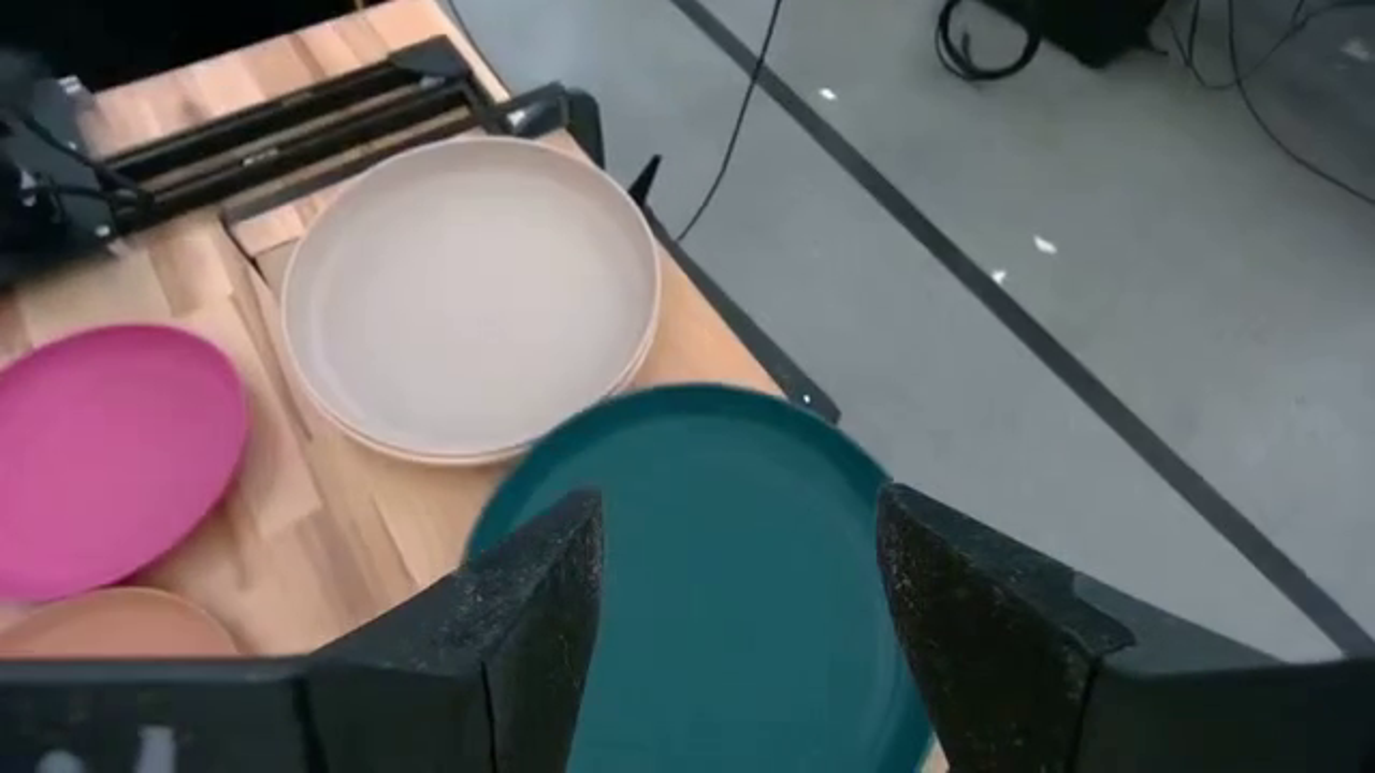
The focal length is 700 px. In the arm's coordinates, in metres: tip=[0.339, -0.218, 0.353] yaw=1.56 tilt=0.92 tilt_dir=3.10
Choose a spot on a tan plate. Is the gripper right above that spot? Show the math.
Tan plate: pixel (469, 286)
Going straight down, the gripper lands at: (695, 697)
Offset right in the picture ~ -0.124 m
Offset up in the picture ~ 0.213 m
Picture right, in the arm's axes = (cos(yaw), sin(yaw)) = (cos(1.56), sin(1.56)) = (0.011, 1.000)
Picture up, in the arm's axes = (-sin(yaw), cos(yaw)) = (-1.000, 0.011)
Move = offset right * picture right + offset up * picture up = -0.124 * (0.011, 1.000) + 0.213 * (-1.000, 0.011) = (-0.214, -0.122) m
Goal = tip + move = (0.339, -0.218) + (-0.214, -0.122) = (0.125, -0.340) m
Length of the move = sqrt((-0.214)**2 + (-0.122)**2) = 0.246 m
Lined up (within 0.02 m)? 0.246 >= 0.02, so no
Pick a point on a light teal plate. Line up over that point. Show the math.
Light teal plate: pixel (746, 677)
Going straight down, the gripper lands at: (695, 697)
Offset right in the picture ~ 0.022 m
Offset up in the picture ~ 0.008 m
Picture right, in the arm's axes = (cos(yaw), sin(yaw)) = (cos(1.56), sin(1.56)) = (0.011, 1.000)
Picture up, in the arm's axes = (-sin(yaw), cos(yaw)) = (-1.000, 0.011)
Move = offset right * picture right + offset up * picture up = 0.022 * (0.011, 1.000) + 0.008 * (-1.000, 0.011) = (-0.008, 0.022) m
Goal = tip + move = (0.339, -0.218) + (-0.008, 0.022) = (0.331, -0.196) m
Length of the move = sqrt((-0.008)**2 + 0.022**2) = 0.023 m
Lined up to begin with (within 0.02 m)? 0.023 >= 0.02, so no
